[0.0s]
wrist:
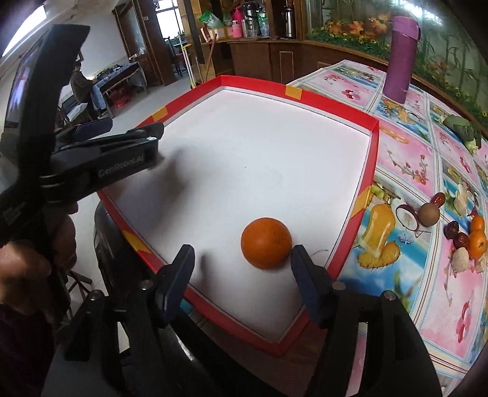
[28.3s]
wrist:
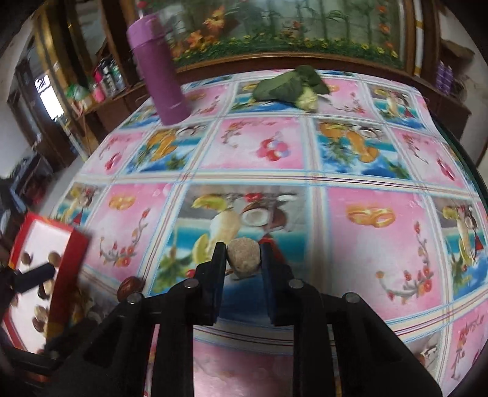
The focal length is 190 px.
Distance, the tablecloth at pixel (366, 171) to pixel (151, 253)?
Close to 24 centimeters.
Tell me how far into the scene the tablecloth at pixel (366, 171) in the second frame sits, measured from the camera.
It's about 18 centimeters away.
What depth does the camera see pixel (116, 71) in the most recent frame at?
The depth is 102 centimeters.
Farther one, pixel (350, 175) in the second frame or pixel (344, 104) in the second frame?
The farther one is pixel (344, 104) in the second frame.
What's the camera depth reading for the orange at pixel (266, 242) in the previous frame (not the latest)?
Approximately 11 centimeters.
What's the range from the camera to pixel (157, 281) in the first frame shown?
About 8 centimeters.
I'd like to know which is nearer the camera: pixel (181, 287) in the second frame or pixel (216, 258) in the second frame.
Pixel (181, 287) in the second frame is the nearer one.
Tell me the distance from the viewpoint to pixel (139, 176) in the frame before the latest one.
19 centimeters, roughly.
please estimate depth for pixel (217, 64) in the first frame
The depth is 160 centimeters.
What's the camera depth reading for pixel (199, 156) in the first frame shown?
Estimated at 19 centimeters.
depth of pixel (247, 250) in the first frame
11 centimeters from the camera.
